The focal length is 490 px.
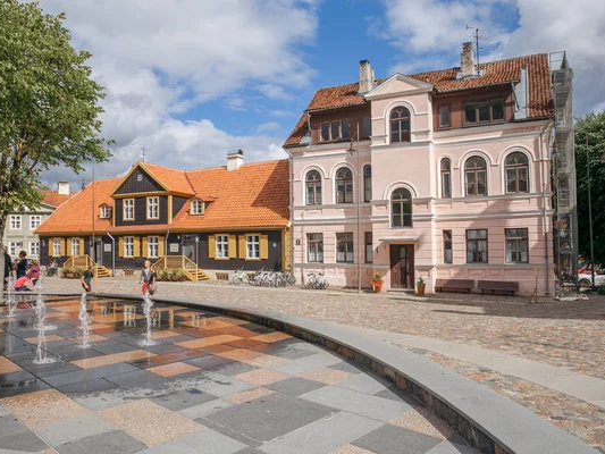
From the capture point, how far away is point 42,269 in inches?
1472

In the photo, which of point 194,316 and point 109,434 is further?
point 194,316

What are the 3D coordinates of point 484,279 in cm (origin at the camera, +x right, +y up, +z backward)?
(860, -250, -2322)

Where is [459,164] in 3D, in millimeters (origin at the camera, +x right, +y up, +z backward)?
(7640, 3076, -23899)

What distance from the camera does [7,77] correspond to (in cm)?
1349

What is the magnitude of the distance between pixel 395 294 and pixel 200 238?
14.3 metres

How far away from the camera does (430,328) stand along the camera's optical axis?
1246cm

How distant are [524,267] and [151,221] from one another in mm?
24115

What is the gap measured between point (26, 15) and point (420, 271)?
1925 centimetres

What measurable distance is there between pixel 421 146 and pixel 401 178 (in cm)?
182

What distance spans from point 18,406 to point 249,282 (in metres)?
22.7

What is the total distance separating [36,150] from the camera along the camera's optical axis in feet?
53.0

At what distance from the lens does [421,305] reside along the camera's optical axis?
1862cm

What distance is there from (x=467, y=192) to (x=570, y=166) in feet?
16.6

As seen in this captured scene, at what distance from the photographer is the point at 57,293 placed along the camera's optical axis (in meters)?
19.3

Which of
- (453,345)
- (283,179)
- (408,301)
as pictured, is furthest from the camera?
(283,179)

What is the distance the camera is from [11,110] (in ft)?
46.6

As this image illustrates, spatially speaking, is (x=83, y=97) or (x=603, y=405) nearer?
(x=603, y=405)

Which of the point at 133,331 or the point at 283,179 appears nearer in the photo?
the point at 133,331

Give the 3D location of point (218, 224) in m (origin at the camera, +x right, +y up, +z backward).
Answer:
(-5.43, 0.18, -31.22)

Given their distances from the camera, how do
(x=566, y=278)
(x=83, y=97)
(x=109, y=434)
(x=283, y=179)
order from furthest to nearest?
(x=283, y=179), (x=566, y=278), (x=83, y=97), (x=109, y=434)

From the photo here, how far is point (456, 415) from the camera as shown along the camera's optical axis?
541 cm

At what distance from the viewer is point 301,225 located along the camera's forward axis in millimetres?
27804
